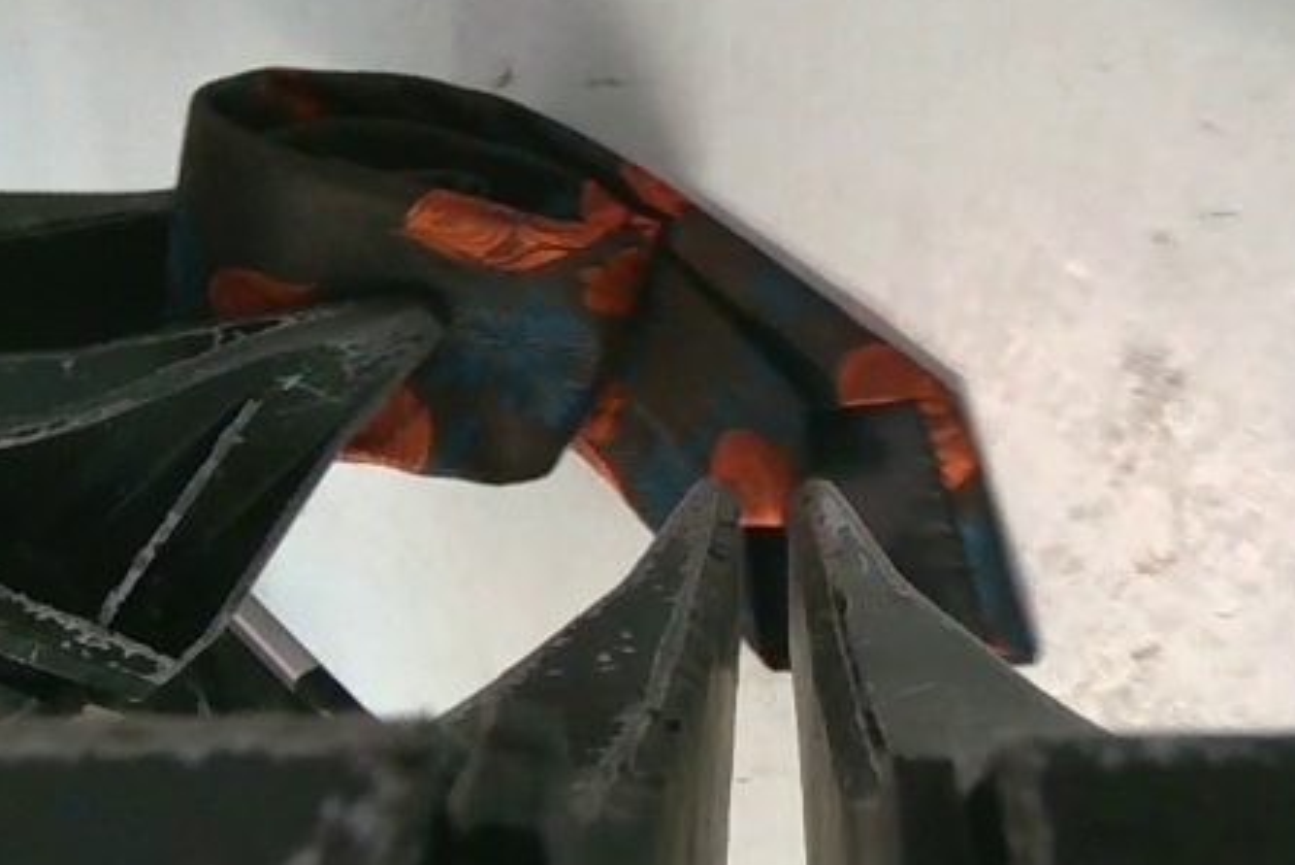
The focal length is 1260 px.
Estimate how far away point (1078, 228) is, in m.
0.20
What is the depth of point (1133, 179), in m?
0.19
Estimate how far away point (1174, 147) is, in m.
0.19
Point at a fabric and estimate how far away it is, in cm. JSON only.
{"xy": [647, 350], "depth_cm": 25.8}
